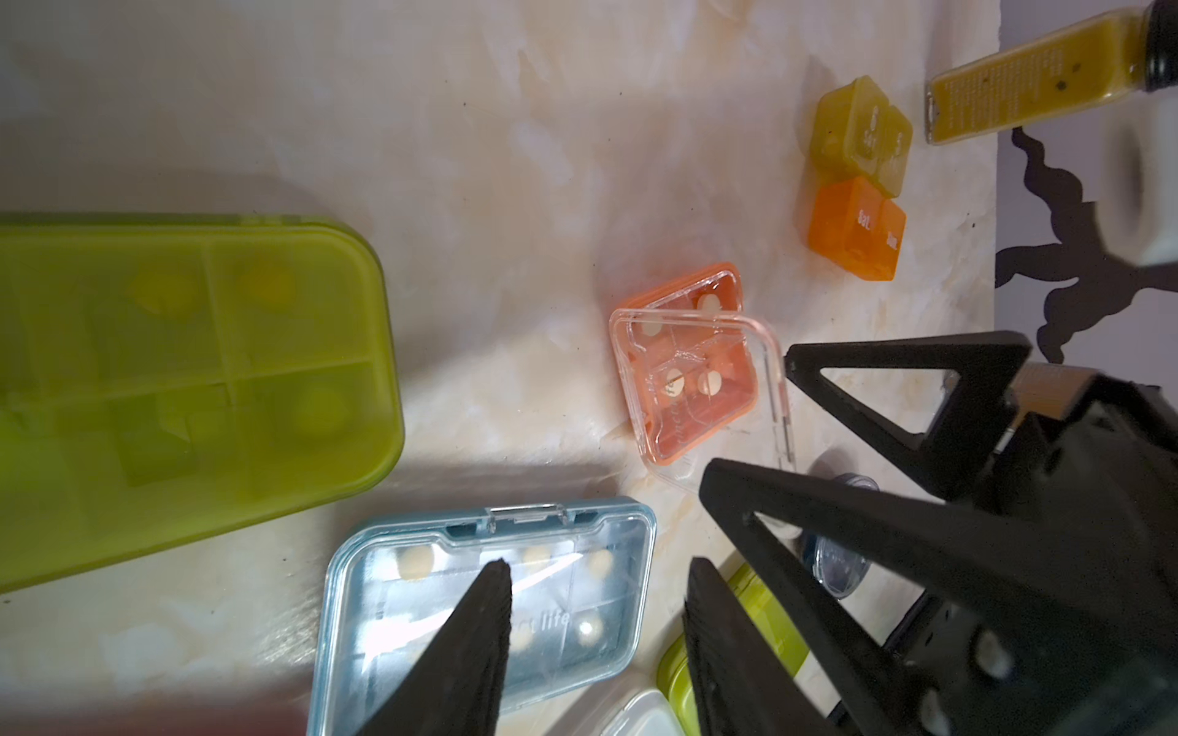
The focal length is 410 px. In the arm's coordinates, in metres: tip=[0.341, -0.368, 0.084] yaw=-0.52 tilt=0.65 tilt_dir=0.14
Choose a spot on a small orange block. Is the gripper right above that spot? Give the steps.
Small orange block: pixel (856, 226)
Going straight down, the gripper lands at: (507, 501)
Error right in the image: about 0.198 m
Error up in the image: about 0.107 m
Image right, in the arm's axes = (cos(yaw), sin(yaw)) = (cos(-0.52), sin(-0.52)) = (0.868, -0.497)
Image up, in the arm's axes = (-sin(yaw), cos(yaw)) = (0.497, 0.868)
Move = error right * image right + error up * image up = 0.198 * (0.868, -0.497) + 0.107 * (0.497, 0.868) = (0.225, -0.006) m
Target = tip + move = (0.341, -0.368) + (0.225, -0.006) = (0.566, -0.374) m
Distance to move = sqrt(0.225^2 + (-0.006)^2) = 0.225 m
Lined up (within 0.02 m)? 0.225 >= 0.02, so no
